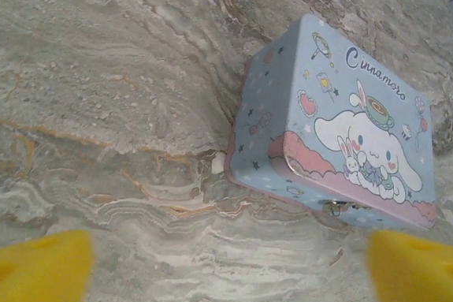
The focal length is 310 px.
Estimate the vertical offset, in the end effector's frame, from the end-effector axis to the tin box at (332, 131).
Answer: down: 0.8 in
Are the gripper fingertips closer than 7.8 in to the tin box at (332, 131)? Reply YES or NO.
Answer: YES
